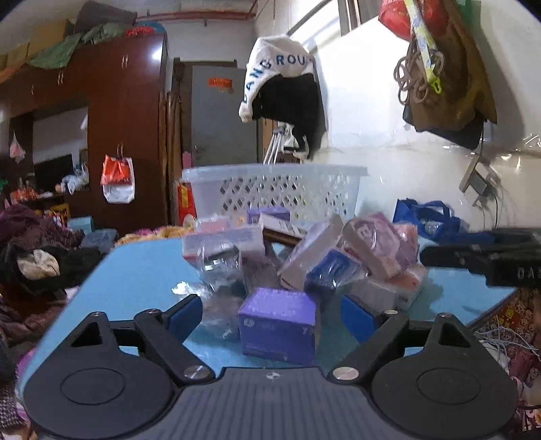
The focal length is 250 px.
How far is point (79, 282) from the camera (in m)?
0.837
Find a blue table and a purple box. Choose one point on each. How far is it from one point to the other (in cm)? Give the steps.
Blue table: pixel (135, 271), depth ≈ 31.8 cm
Purple box: pixel (279, 325), depth ≈ 15.5 cm
Difference across the image ≈ 19.6 cm
Depth difference = 31.8 - 15.5 = 16.3 cm
Distance = sqrt(difference across the image^2 + depth difference^2) = sqrt(19.6^2 + 16.3^2) = 25.5 cm
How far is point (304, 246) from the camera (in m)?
0.208
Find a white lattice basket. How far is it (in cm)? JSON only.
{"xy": [274, 193], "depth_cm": 33.1}
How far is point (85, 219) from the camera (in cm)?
198.1
